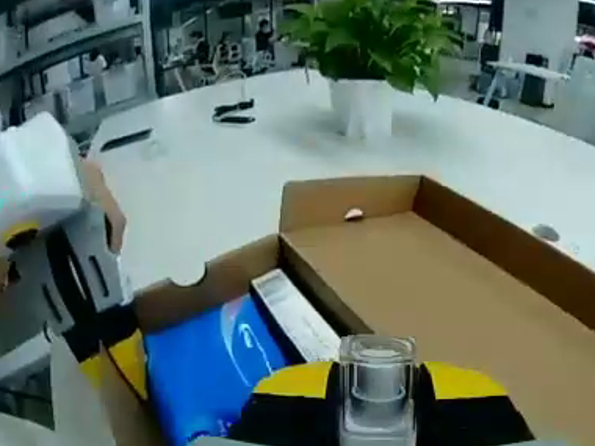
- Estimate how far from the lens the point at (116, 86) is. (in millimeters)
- 1852 mm.
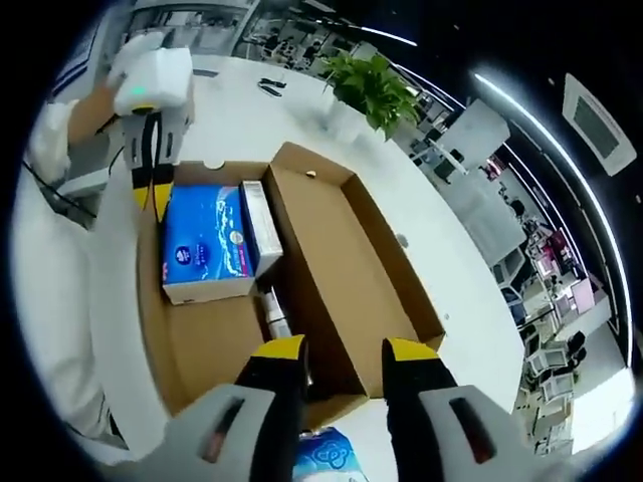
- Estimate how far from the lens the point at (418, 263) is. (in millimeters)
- 471 mm.
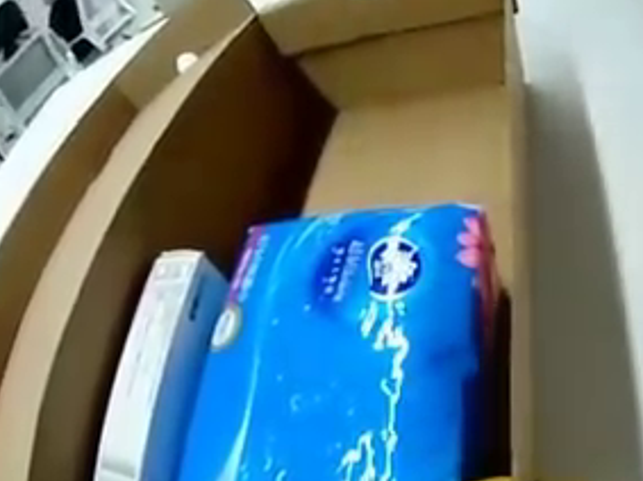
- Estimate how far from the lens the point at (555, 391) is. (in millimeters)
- 153 mm.
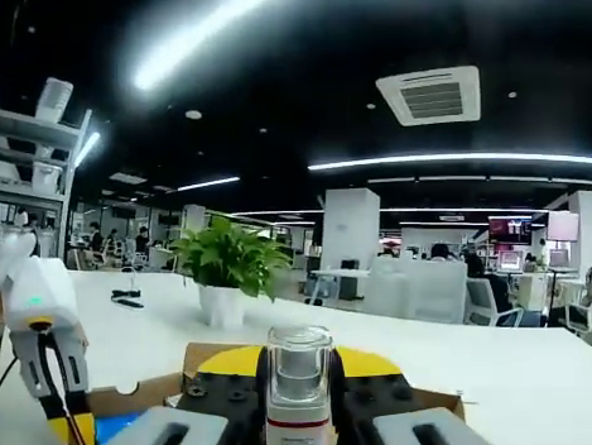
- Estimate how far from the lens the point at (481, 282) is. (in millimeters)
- 1926 mm.
